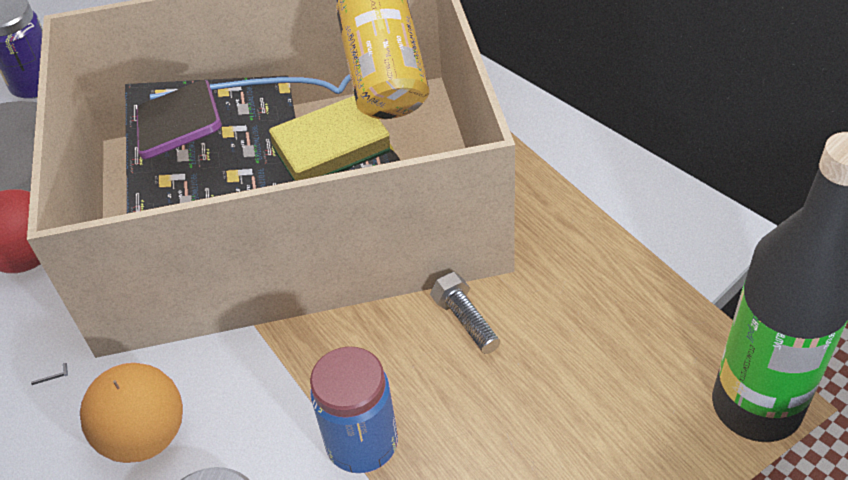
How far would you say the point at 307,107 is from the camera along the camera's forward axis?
1115 millimetres

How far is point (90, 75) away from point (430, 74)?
369mm

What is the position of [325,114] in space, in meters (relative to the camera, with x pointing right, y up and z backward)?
(-0.093, 0.118, -0.930)

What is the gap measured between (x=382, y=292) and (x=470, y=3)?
0.81 meters

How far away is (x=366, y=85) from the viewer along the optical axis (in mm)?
879

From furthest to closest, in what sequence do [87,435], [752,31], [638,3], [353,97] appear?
[638,3] > [752,31] > [353,97] > [87,435]

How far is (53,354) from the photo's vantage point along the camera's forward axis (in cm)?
92.1

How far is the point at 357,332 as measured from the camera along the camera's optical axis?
91.3 centimetres

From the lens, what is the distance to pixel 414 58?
0.89m

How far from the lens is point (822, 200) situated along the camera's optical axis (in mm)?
632

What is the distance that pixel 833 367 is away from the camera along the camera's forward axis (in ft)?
5.93

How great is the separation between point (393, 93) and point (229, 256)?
20.5 cm

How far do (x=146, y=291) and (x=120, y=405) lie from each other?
111 mm

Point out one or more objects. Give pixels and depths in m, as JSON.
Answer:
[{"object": "bolt", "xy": [464, 310], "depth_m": 0.892}, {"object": "bottle", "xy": [789, 311], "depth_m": 0.684}]

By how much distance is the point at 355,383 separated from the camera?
29.67 inches

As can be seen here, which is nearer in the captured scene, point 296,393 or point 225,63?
point 296,393

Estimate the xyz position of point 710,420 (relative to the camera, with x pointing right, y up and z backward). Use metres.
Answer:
(0.241, -0.152, -0.831)

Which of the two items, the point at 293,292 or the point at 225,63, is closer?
the point at 293,292
